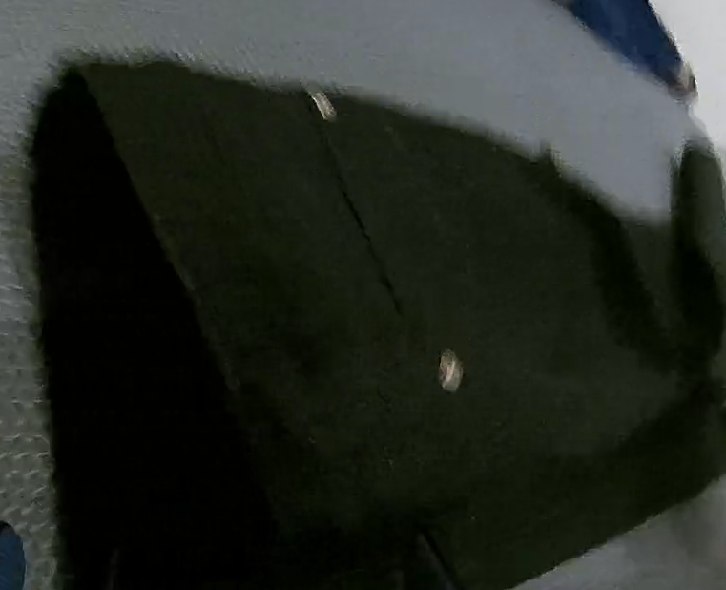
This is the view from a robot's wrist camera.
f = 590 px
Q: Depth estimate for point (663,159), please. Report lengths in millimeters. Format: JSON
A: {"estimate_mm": 595}
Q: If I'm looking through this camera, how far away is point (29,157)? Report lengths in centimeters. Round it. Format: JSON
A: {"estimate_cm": 16}
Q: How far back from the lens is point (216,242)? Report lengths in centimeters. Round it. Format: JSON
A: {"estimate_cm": 15}
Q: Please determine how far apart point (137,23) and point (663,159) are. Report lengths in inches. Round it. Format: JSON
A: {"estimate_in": 23}
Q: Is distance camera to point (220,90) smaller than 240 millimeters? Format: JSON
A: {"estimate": true}
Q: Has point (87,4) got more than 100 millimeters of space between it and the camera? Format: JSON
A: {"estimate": true}
